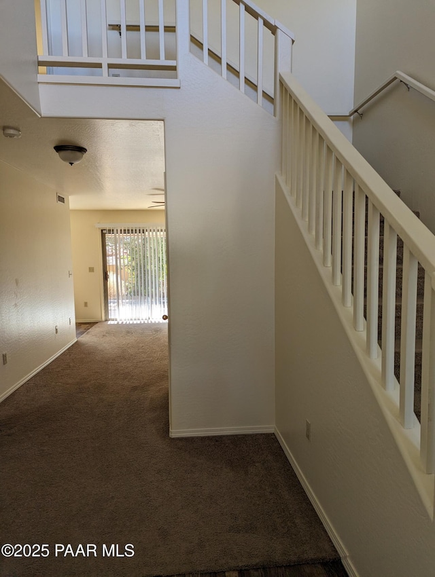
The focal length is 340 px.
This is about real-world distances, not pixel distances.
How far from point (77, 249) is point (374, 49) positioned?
6.09 metres

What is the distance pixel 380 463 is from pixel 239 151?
199 centimetres

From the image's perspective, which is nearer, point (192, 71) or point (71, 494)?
point (71, 494)

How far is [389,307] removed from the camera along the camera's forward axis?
1.17m

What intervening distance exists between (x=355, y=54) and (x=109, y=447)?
4.27 m

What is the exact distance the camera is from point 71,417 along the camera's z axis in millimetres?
2861

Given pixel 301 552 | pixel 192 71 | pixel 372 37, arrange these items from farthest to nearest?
pixel 372 37 > pixel 192 71 > pixel 301 552

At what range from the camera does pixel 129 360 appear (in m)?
4.49

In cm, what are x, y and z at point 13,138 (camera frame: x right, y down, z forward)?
(-156, -115, 262)

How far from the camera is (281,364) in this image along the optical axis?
7.69ft

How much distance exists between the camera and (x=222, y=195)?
238 cm

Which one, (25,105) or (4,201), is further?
(4,201)

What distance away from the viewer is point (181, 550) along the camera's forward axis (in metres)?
1.54

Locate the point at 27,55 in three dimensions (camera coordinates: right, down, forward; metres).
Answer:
(-1.14, -1.40, 2.06)

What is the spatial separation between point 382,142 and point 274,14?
5.78 feet

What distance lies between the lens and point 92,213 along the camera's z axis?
7105 millimetres

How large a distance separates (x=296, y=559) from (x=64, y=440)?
177cm

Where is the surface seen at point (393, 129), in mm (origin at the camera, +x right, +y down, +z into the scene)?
(1493, -1348, 2908)

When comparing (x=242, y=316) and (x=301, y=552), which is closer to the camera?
(x=301, y=552)

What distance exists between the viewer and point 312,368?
179cm

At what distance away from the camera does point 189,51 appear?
2.27 meters

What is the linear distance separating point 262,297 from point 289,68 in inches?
61.8

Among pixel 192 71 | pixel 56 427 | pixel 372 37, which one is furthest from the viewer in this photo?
pixel 372 37
